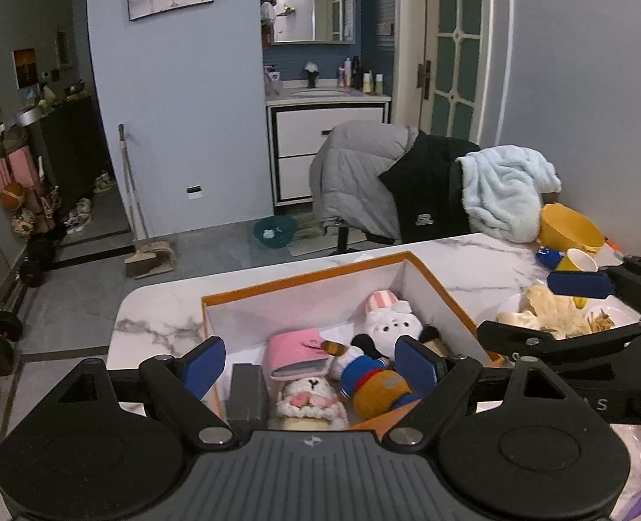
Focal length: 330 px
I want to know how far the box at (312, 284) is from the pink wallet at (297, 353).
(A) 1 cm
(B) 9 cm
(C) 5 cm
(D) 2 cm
B
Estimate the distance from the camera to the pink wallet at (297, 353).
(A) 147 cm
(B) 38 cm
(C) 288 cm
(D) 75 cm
B
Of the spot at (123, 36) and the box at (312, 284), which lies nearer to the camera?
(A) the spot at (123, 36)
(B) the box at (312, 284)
B
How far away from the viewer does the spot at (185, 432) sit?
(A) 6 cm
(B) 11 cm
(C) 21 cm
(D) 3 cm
A
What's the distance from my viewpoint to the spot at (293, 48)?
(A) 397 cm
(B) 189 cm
B
